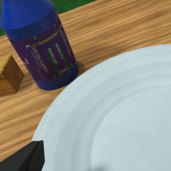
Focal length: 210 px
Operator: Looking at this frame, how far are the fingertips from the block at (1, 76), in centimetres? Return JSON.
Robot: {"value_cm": 17}
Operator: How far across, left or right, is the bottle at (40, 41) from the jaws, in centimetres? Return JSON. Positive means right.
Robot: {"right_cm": -6}
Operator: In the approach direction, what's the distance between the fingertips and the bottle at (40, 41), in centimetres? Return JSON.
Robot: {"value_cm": 9}
